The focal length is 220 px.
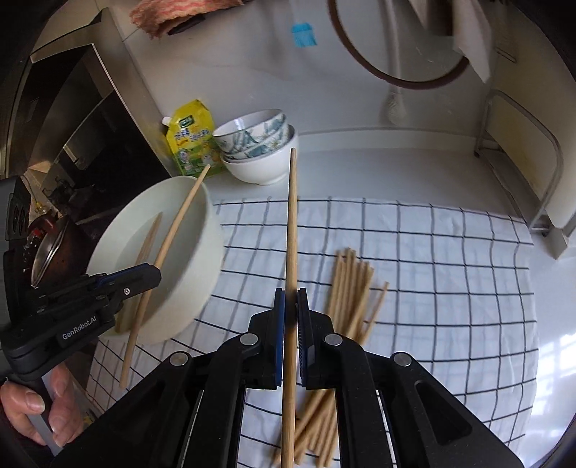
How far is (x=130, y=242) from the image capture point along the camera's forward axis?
0.369 m

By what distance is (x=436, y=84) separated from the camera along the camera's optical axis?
205 millimetres

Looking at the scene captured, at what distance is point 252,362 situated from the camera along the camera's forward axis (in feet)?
0.230

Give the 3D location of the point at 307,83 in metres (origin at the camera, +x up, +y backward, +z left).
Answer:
(0.283, -0.311, -0.031)

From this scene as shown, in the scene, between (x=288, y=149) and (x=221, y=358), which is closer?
(x=221, y=358)

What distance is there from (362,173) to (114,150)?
54.0 cm

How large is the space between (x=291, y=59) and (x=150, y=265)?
1.211ft

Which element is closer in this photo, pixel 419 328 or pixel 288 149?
pixel 419 328

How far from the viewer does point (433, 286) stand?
8.45 inches

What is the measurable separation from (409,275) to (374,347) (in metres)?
0.093

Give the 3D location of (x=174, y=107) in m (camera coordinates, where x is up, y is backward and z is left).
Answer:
(0.297, -0.360, 0.248)

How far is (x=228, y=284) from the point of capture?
0.287m

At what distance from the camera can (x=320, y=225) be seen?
0.297 meters

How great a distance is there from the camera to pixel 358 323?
0.704ft

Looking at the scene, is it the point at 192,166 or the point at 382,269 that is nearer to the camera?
the point at 382,269

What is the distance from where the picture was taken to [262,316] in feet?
0.311

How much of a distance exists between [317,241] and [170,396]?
10.12 inches
